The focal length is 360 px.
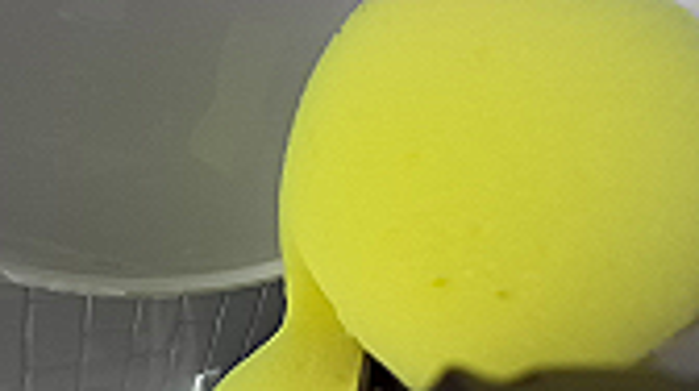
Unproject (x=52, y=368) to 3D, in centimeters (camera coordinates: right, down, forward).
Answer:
(-57.2, 33.7, 71.6)

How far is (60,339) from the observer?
2.284 feet

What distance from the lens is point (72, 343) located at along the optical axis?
713 mm

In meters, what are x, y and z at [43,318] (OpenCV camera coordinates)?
(-0.545, 0.220, 0.664)

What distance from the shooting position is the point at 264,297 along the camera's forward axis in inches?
34.64

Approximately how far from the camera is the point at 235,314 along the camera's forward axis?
2.840ft

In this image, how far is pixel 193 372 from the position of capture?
892mm

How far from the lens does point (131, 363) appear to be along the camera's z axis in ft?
2.631

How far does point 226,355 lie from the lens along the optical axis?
919 millimetres

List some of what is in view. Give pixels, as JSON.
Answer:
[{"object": "sponge", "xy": [488, 197]}]

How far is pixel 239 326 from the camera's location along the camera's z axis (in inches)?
35.03
